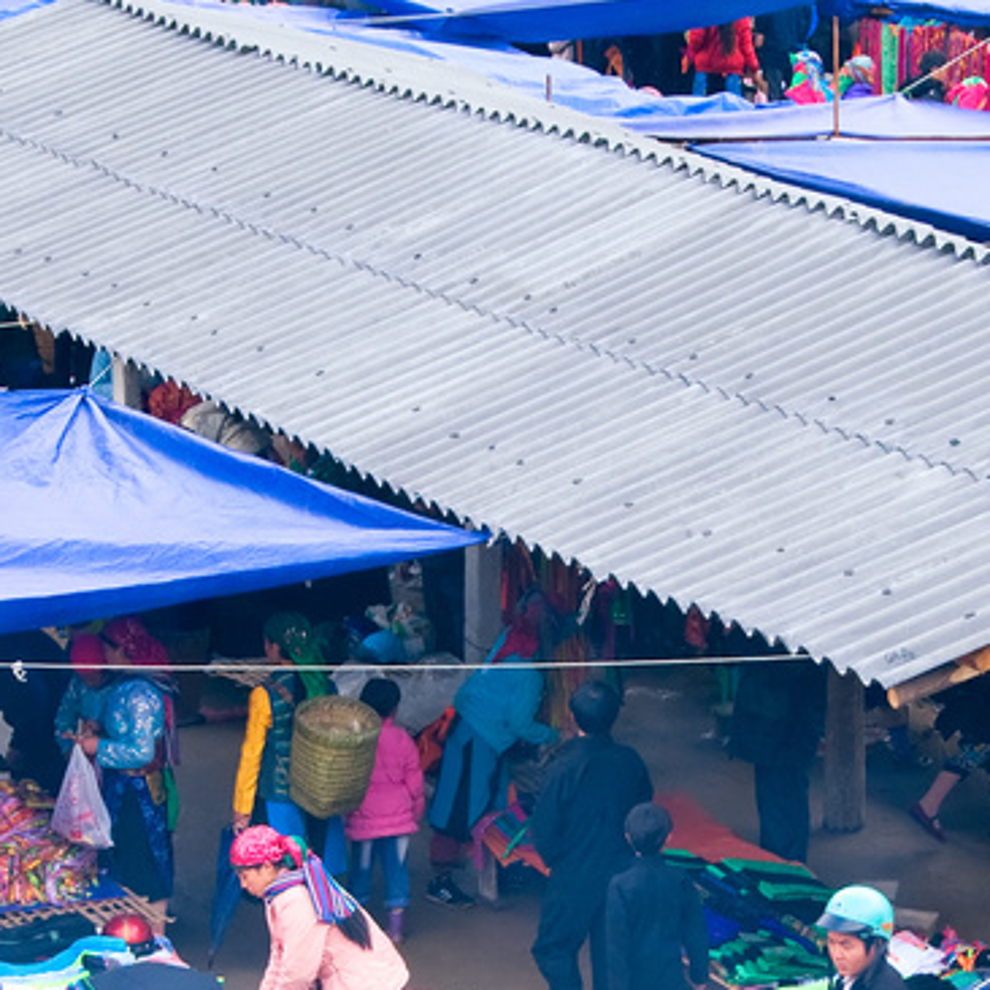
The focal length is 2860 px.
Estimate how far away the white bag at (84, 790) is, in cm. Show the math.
Endpoints: (80, 744), (80, 845)
Physical span ~ 38.8 cm
Apparent span = 845 - 744 = 101 px
Depth = focal length * physical span / apparent span = 2860 * 38.8 / 101 = 1098.7 cm
